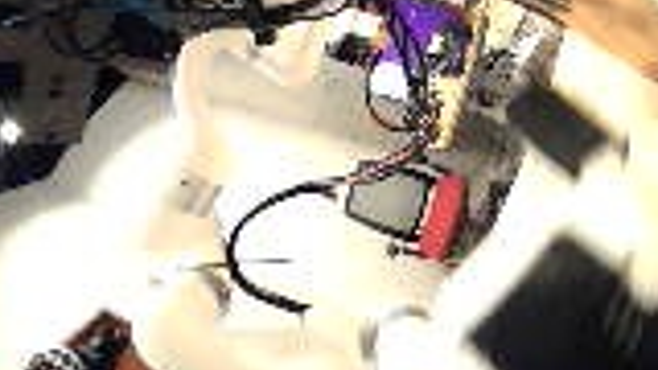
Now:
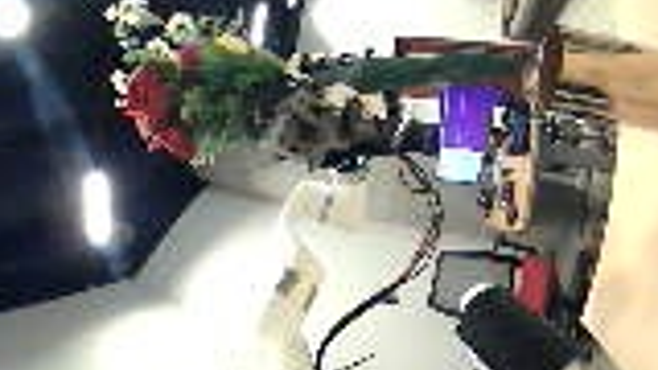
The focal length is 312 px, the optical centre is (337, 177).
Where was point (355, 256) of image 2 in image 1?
[276, 160]
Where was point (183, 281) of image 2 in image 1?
[97, 179]
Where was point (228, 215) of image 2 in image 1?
[144, 111]
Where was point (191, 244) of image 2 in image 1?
[106, 141]
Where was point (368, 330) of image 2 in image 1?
[283, 233]
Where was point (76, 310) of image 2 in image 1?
out of view
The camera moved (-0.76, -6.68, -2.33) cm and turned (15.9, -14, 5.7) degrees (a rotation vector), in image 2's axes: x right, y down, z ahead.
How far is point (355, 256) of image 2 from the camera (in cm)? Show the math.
In image 1: (276, 160)
Lens distortion: small
Corrected for the turn = (276, 160) rotated by (-15.9, 14, -5.7) degrees = (356, 250)
Disparity in y = 250 - 256 = -6 px, too small to triangulate
Estimated depth ≈ 244.5 cm
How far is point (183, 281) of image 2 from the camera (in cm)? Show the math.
In image 1: (97, 179)
Lens distortion: too large to triangulate
Estimated depth ≈ 255.4 cm
